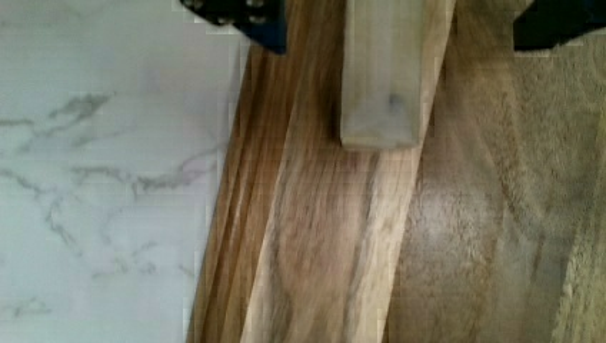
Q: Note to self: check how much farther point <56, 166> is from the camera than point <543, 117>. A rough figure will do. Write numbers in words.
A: four centimetres
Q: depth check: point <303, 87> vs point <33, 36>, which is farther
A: point <33, 36>
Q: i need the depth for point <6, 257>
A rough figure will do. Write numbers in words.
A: twenty-four centimetres
